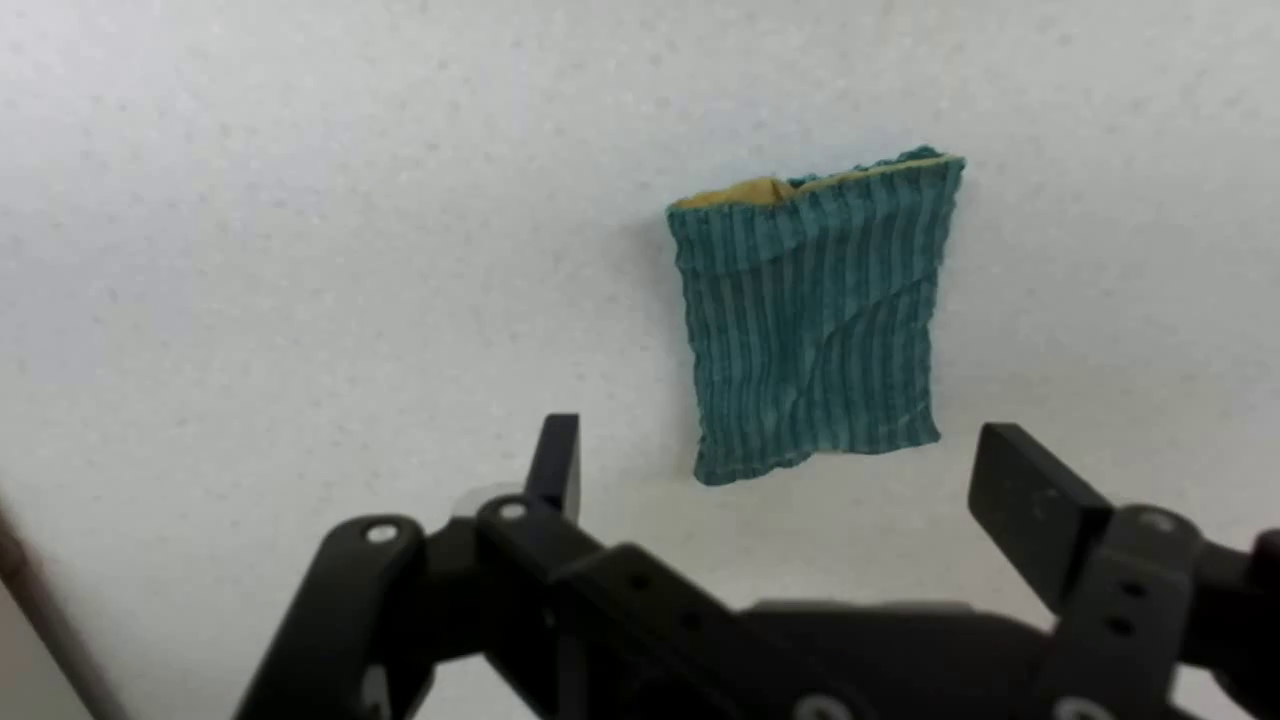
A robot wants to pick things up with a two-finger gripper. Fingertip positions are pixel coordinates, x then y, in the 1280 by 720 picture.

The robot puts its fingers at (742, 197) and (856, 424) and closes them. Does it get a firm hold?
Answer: No

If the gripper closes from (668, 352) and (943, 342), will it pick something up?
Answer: Yes

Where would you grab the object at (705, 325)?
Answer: [[665, 329], [947, 308]]

